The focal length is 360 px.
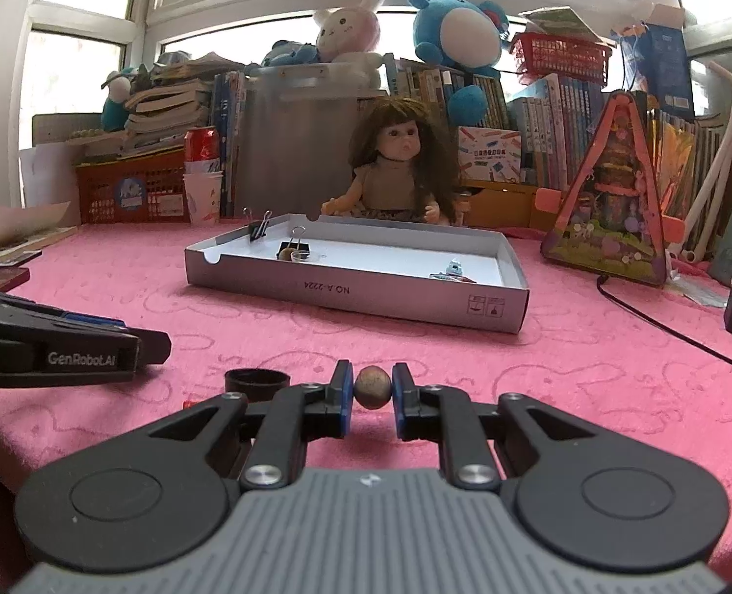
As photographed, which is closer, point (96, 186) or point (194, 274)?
point (194, 274)

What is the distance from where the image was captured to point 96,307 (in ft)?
0.874

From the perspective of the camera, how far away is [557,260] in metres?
0.444

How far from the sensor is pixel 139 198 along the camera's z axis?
0.662m

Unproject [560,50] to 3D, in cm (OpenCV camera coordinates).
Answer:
(38.3, -48.1, 52.0)

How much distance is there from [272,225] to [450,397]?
16.60 inches

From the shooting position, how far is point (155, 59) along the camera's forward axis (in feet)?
2.518

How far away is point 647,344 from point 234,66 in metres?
0.792

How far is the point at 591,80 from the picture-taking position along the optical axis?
53.2cm

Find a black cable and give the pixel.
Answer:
(670, 331)

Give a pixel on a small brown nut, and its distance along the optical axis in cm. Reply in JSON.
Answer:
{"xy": [372, 387], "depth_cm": 13.1}

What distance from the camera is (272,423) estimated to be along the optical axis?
0.251 feet

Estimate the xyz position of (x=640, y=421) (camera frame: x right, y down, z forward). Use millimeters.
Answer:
(154, 72, 154)

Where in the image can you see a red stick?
(188, 404)

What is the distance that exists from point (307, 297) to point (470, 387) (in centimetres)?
15.0

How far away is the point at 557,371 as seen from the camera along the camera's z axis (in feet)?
0.684

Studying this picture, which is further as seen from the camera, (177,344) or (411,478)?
(177,344)

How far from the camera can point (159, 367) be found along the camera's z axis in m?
0.196

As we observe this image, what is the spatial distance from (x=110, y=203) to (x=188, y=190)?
0.286 meters

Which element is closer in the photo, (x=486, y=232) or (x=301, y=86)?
(x=486, y=232)
